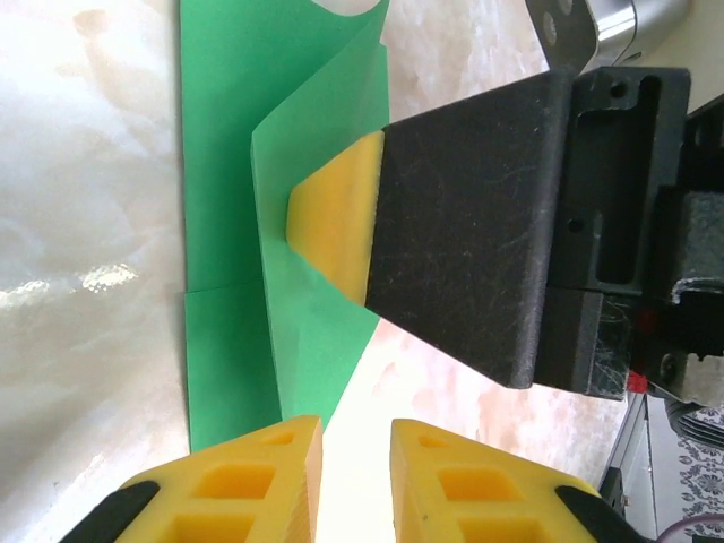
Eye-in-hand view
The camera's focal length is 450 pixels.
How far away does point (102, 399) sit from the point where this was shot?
About 10.0 cm.

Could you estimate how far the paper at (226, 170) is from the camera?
It's roughly 12.6 cm from the lens.

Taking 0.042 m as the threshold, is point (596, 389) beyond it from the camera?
yes

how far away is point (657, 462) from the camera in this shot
Around 63.5 cm.

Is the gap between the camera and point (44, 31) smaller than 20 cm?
yes

